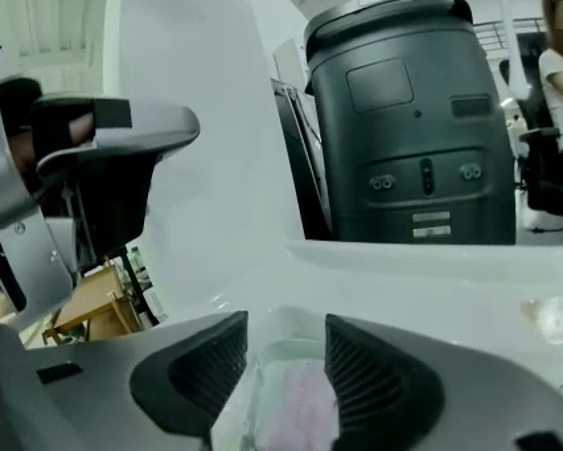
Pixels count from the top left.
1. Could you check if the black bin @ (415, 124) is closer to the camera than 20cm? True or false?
false
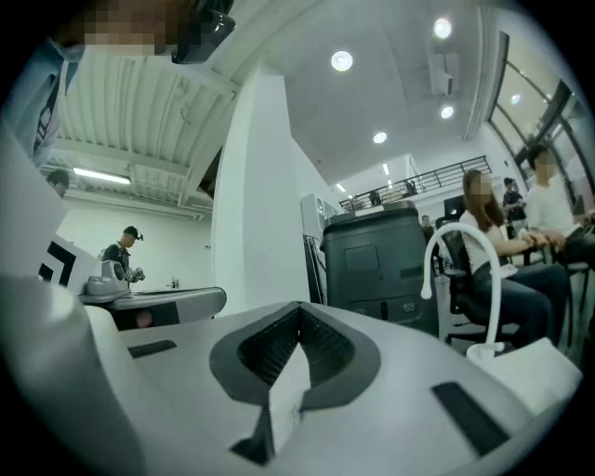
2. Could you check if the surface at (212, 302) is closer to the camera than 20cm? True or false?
true
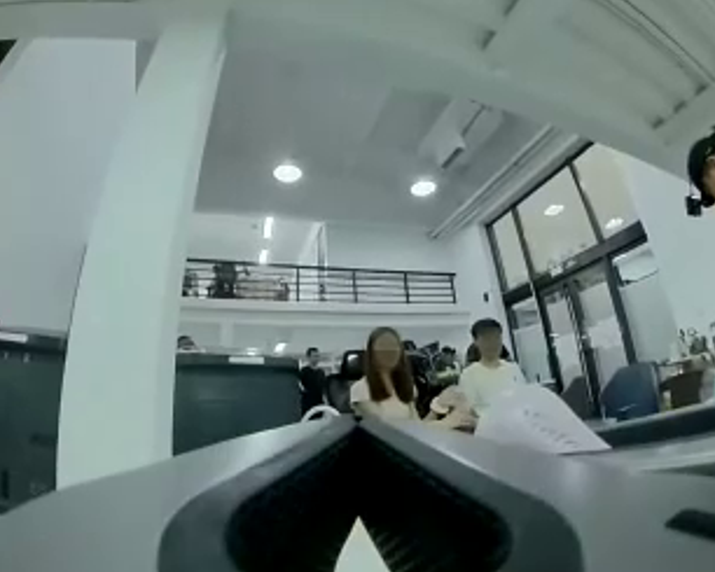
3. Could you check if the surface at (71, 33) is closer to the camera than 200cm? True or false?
true
